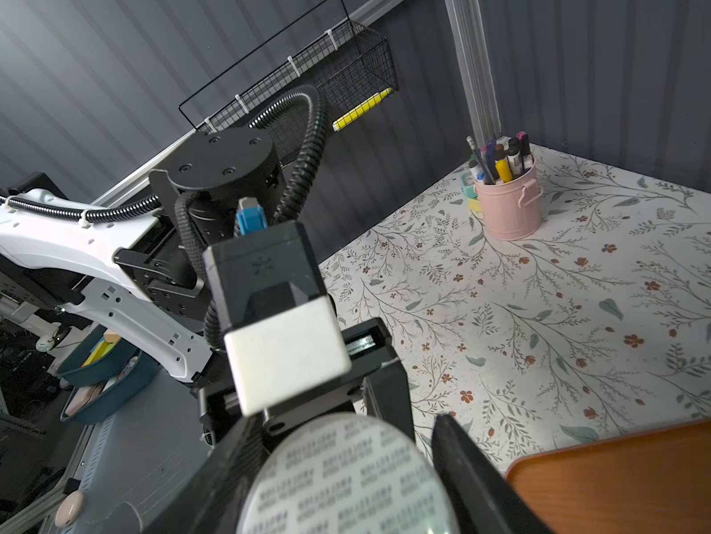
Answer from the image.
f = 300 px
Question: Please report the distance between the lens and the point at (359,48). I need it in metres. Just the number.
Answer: 0.599

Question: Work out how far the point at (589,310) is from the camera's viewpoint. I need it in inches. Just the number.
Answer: 15.8

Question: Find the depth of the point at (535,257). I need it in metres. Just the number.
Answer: 0.490

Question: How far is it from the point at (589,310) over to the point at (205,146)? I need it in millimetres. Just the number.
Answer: 474

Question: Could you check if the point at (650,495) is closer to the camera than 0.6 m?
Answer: Yes

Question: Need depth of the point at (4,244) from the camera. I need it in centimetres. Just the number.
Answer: 28.8

